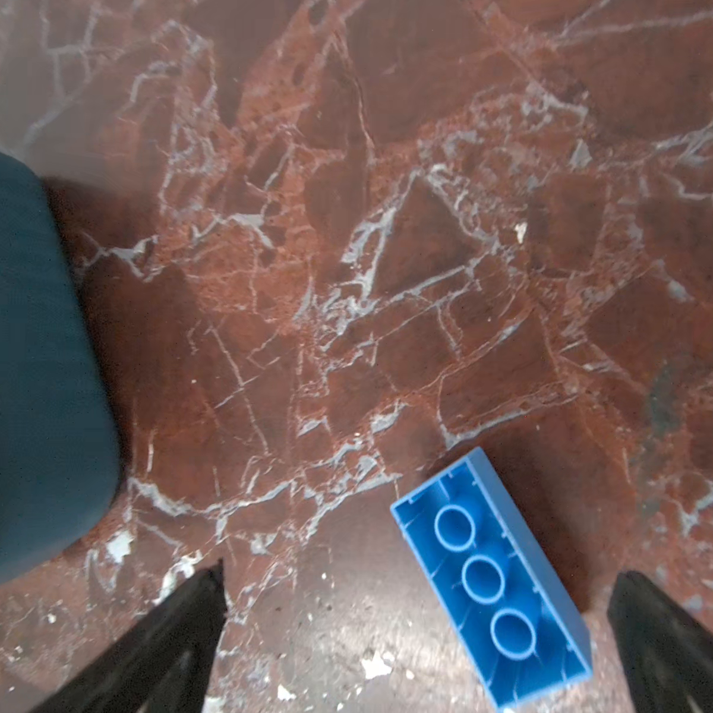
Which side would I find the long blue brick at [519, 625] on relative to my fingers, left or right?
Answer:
Right.
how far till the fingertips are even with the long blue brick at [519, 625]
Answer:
1.3 cm.
